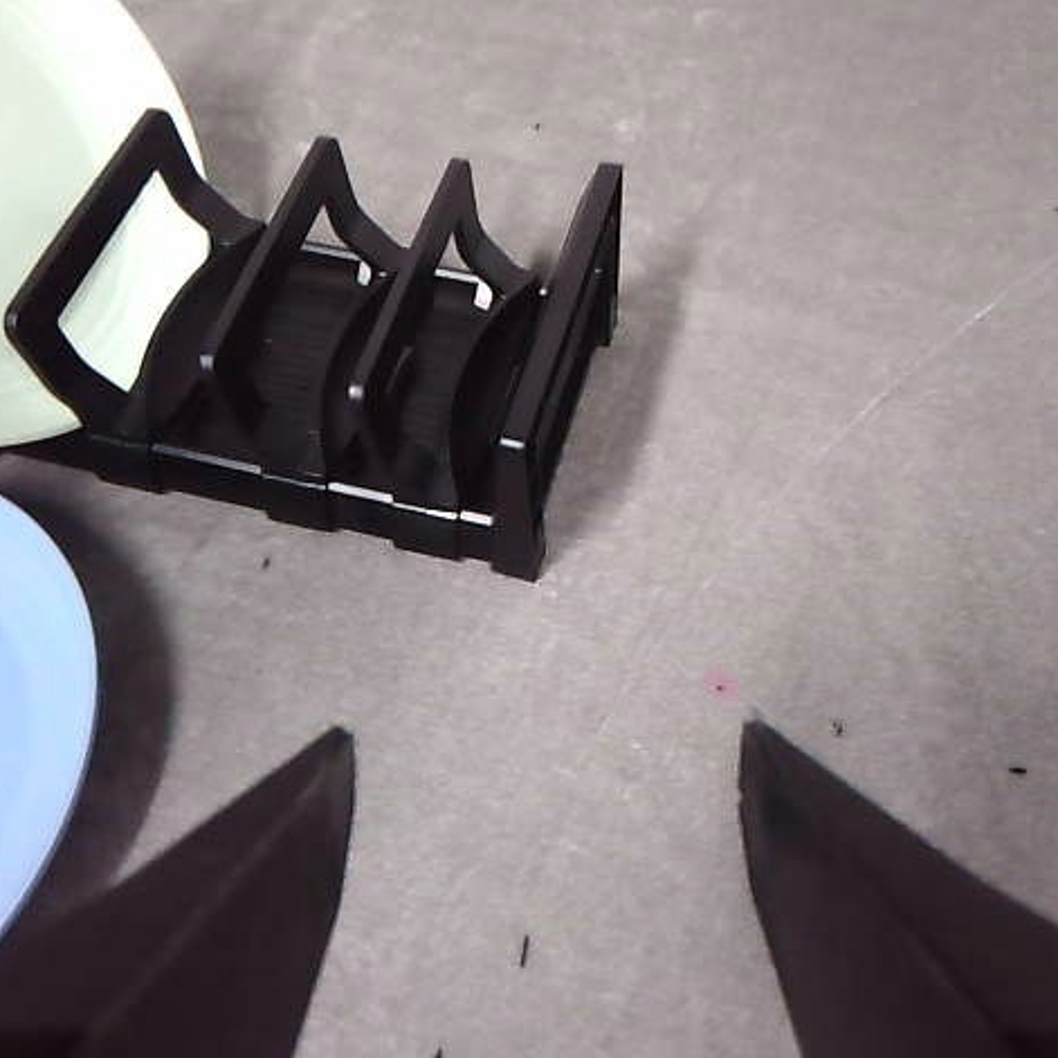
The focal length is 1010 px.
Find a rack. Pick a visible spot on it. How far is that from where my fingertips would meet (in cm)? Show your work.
Where the fingertips would meet: at (549, 759), depth ≈ 12.3 cm
Rack: at (356, 385), depth ≈ 29.0 cm
Ahead = object depth − fingertip depth = 29.0 − 12.3 = 16.7 cm
Right of the fingertips ≈ -5.4 cm
Down from the fingertips ≈ -6.7 cm
Distance = √(ahead² + right² + down²) = √(16.7² + (-5.4)² + (-6.7)²) = 18.8 cm
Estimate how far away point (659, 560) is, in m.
0.345
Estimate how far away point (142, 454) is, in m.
0.349
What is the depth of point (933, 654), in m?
0.324
